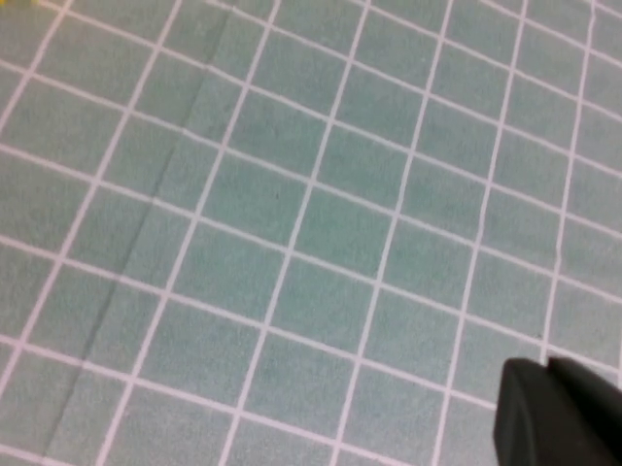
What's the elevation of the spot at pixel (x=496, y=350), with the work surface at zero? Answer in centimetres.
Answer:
0.0
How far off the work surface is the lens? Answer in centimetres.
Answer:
28.2
